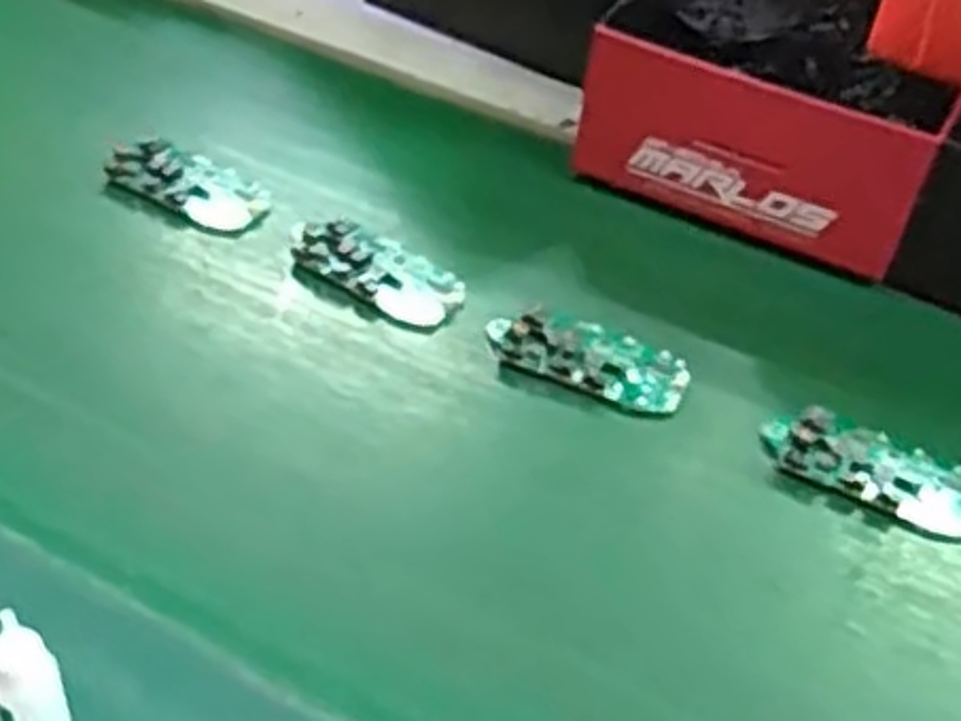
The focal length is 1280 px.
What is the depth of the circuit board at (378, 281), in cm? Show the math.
Edges: (295, 228), (454, 314)
True size ≈ 9.4 cm
Size in the image = √((454 − 295)² + (314 − 228)²) = 181 px
Depth = focal length × true size / size in the image = 1280 × 9.4 / 181 = 66.5 cm
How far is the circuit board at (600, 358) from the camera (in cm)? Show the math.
Edges: (488, 320), (684, 395)
True size ≈ 10.3 cm
Size in the image = √((684 − 488)² + (395 − 320)²) = 210 px
Depth = focal length × true size / size in the image = 1280 × 10.3 / 210 = 62.8 cm
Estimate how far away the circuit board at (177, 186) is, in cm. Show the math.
Edges: (114, 149), (260, 221)
True size ≈ 9.0 cm
Size in the image = √((260 − 114)² + (221 − 149)²) = 163 px
Depth = focal length × true size / size in the image = 1280 × 9.0 / 163 = 70.7 cm
